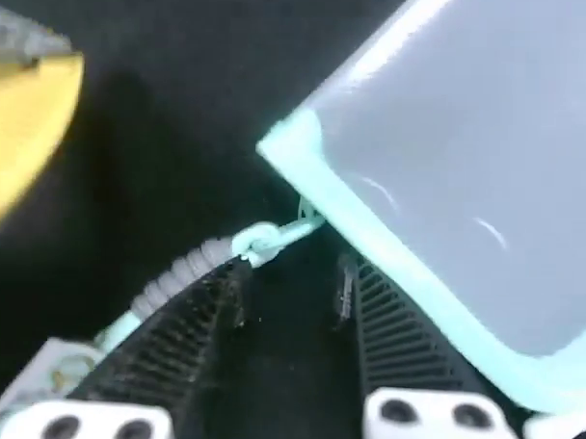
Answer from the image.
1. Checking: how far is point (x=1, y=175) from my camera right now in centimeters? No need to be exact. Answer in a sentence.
Point (x=1, y=175) lies at roughly 9 cm from the camera.
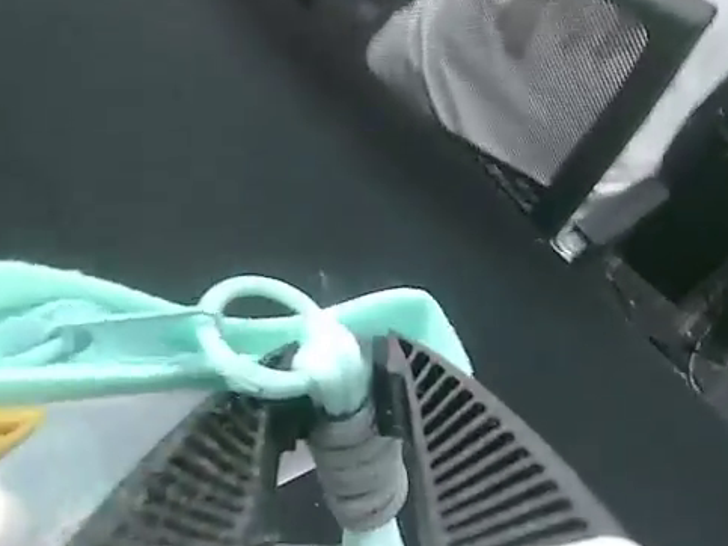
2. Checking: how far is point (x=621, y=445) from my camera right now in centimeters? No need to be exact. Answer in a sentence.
Point (x=621, y=445) lies at roughly 41 cm from the camera.
